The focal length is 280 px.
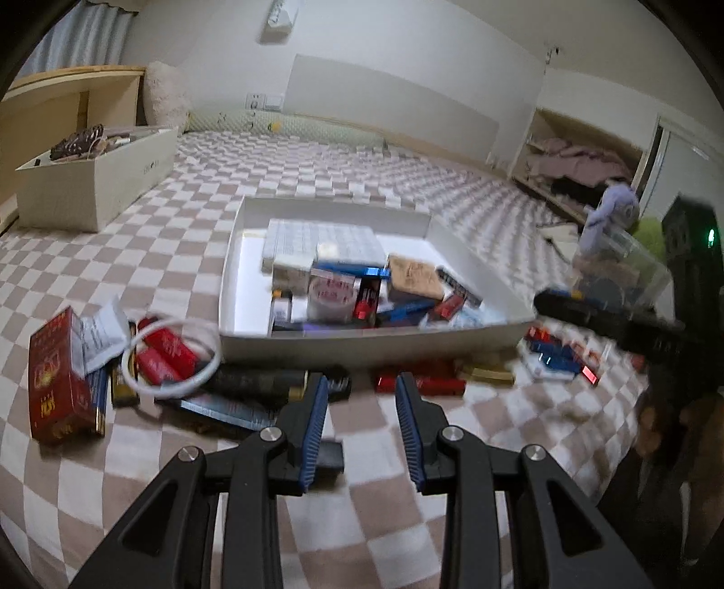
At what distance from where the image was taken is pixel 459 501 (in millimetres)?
50

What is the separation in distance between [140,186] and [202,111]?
2.589 feet

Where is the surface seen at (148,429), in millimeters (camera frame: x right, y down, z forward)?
(-137, 77, 130)

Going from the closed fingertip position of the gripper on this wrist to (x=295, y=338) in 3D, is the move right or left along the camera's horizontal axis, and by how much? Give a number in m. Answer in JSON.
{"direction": "left", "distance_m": 0.040}

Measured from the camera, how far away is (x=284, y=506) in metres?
0.126

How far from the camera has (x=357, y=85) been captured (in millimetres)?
977

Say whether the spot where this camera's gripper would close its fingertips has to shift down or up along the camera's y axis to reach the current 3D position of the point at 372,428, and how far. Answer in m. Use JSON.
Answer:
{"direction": "down", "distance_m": 0.049}

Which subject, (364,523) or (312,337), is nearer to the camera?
(364,523)

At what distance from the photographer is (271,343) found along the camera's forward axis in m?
0.170

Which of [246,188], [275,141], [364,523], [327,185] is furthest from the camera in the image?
[275,141]

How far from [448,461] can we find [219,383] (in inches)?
5.86

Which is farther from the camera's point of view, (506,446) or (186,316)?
(186,316)

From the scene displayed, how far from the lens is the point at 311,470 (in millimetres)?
72

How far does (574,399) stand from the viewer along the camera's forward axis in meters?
0.239

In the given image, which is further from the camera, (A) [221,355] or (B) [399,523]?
(A) [221,355]

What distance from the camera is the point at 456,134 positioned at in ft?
4.055

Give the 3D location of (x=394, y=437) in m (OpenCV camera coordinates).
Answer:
(0.025, 0.090, 0.182)

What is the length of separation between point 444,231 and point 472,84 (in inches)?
51.88

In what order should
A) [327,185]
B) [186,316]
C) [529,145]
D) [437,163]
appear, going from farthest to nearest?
[529,145] → [437,163] → [327,185] → [186,316]

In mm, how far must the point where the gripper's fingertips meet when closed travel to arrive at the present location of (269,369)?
77

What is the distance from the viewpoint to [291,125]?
96.0 cm

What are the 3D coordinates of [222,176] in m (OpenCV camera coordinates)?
(-0.299, -0.292, 0.505)

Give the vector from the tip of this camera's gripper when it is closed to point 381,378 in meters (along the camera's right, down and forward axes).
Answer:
(0.018, 0.019, 0.085)

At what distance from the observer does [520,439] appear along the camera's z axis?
0.631 feet

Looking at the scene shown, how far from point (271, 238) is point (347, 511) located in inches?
11.48

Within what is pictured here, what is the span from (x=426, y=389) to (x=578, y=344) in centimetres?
30.9

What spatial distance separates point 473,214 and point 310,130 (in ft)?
2.557
